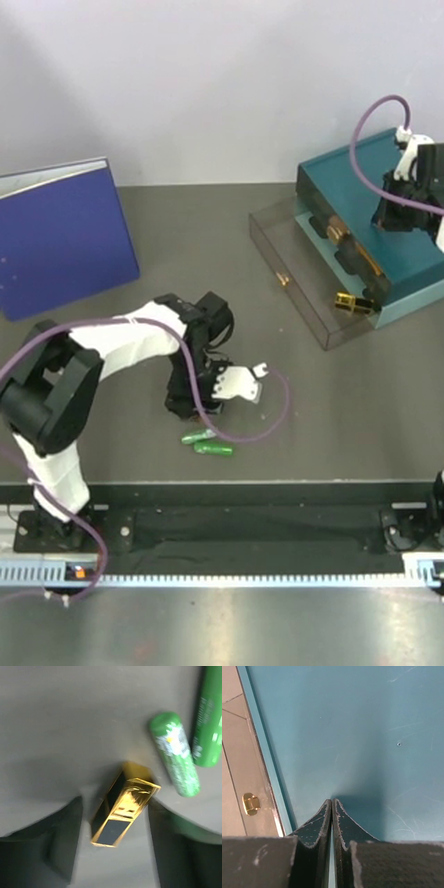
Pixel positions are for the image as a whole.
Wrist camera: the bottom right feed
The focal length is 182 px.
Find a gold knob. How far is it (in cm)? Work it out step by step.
Position in the image: (251, 803)
Edges: (249, 793), (253, 814)
Span in pixels = sqrt((253 - 249)^2 + (814 - 793)^2) = 21 px
Physical span ≈ 4.2 cm
Distance from the camera = focal length * physical span / span in pixels = 182 * 4.2 / 21 = 36.4 cm
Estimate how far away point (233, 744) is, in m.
0.321
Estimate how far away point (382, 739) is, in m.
0.132
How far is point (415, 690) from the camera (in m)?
0.124
